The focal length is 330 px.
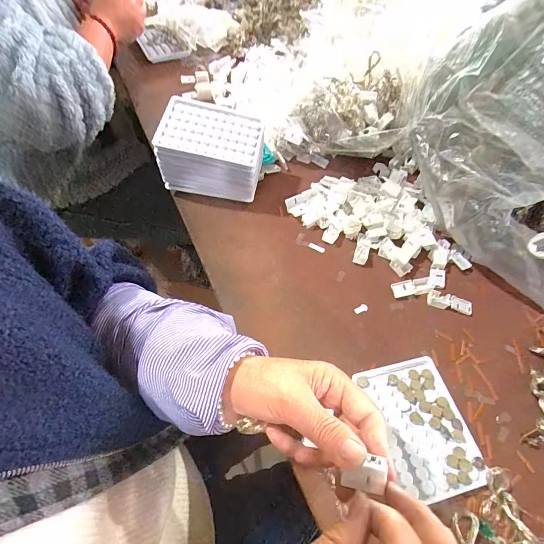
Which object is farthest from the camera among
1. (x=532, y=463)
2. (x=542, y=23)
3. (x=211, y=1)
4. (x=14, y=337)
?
(x=211, y=1)

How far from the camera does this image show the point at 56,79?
57.5 centimetres

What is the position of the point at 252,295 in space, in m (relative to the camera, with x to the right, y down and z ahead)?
(-0.022, 0.034, 0.421)

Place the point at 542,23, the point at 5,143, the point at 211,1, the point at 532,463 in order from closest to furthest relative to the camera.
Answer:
the point at 532,463, the point at 542,23, the point at 5,143, the point at 211,1

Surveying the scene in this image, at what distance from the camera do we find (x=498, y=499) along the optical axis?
0.874 ft

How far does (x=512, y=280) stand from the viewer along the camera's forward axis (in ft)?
1.407

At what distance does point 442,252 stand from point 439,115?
0.170m

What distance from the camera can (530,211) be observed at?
1.291ft

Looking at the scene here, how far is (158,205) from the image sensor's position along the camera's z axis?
834mm

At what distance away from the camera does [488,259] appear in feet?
1.434

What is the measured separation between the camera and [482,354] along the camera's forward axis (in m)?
0.369

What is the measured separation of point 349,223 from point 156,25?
2.496ft

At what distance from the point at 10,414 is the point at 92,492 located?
0.259 feet

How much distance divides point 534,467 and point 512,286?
23.2cm

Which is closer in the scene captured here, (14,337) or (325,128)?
(14,337)

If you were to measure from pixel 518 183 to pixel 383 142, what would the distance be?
0.627 ft

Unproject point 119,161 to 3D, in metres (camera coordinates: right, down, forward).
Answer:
(-0.332, -0.234, 0.791)

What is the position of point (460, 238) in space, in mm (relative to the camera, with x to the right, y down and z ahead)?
(251, -42, 431)

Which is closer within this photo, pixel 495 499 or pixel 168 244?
pixel 495 499

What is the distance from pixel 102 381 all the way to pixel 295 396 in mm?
140

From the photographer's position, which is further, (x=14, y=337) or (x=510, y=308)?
(x=510, y=308)

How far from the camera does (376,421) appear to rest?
0.695ft

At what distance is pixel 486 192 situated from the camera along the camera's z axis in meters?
0.369
